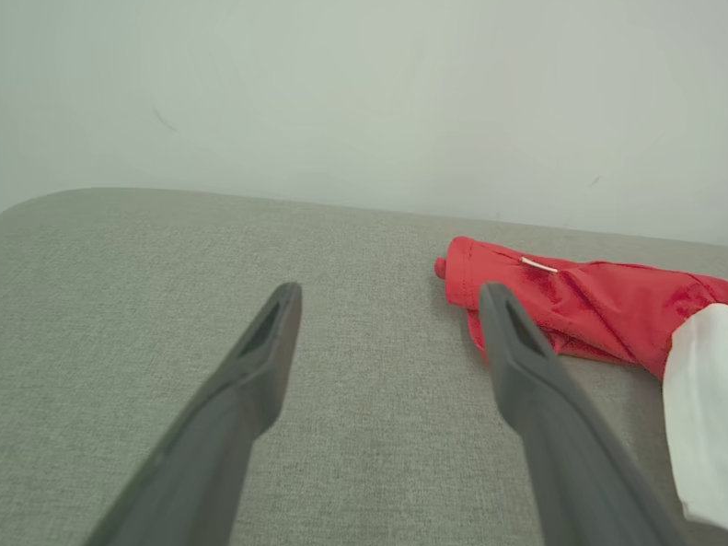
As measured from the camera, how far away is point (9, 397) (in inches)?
9.25

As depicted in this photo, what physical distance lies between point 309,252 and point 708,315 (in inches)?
10.29

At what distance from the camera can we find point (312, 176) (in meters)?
0.582

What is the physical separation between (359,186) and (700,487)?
0.474 meters

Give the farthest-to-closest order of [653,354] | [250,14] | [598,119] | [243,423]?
1. [598,119]
2. [250,14]
3. [653,354]
4. [243,423]

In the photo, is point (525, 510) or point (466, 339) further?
point (466, 339)

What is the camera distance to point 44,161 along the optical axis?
0.583 metres

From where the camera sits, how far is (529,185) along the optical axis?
58.0 cm

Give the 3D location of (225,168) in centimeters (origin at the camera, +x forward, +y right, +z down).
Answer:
(57.9, -18.0, -13.6)

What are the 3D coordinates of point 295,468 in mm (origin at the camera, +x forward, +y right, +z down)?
(213, -32, 90)

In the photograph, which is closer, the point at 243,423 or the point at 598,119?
the point at 243,423

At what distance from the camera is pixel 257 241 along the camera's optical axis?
359mm

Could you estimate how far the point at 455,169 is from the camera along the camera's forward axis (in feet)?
1.870

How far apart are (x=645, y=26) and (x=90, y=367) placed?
605mm

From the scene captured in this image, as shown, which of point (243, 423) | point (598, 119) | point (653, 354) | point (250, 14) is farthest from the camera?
point (598, 119)

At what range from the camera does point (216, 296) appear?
11.81 inches

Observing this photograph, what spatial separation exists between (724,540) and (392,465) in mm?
159

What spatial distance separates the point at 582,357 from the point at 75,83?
1.994 ft

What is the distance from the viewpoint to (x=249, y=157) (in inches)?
22.45

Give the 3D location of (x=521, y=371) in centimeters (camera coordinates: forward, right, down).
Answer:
(7.8, 2.7, 1.7)

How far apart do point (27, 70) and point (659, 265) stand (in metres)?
0.717

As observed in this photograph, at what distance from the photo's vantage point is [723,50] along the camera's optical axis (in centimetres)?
47.4
